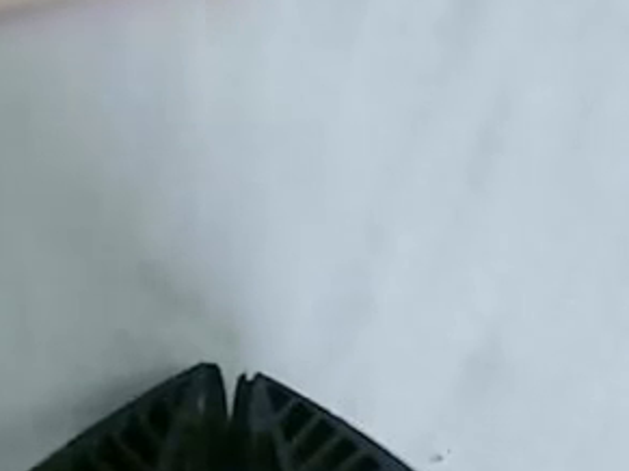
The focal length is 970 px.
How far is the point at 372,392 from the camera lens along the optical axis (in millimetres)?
152

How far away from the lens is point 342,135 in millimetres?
146

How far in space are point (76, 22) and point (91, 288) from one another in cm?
3.6

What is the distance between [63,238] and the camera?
5.29 inches

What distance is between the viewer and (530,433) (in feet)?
0.531

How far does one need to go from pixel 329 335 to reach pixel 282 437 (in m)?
0.033

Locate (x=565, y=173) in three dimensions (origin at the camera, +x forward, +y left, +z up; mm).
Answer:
(159, -40, 10)

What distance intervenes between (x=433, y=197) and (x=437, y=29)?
2.5 cm

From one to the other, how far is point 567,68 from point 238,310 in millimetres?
65

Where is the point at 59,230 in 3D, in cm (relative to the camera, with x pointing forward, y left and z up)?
(13.4, 3.5, 0.1)

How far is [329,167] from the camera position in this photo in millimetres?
146

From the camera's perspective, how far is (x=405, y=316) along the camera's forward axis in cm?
15.2

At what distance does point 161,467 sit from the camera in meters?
0.111

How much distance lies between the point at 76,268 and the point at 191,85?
0.100ft

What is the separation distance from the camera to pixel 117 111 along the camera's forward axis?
0.136 m

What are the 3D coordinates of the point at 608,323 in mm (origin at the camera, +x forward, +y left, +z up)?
(164, -49, -15)

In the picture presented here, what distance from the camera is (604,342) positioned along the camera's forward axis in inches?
6.47

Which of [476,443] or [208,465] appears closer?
[208,465]

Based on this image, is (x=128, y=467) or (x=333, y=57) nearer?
(x=128, y=467)
